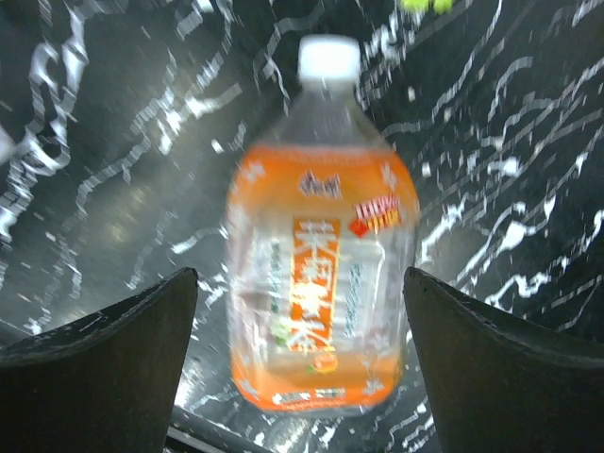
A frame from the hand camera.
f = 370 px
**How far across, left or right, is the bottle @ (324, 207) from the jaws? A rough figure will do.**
Right: 0.01 meters

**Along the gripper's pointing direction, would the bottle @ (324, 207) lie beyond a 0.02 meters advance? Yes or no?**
Yes

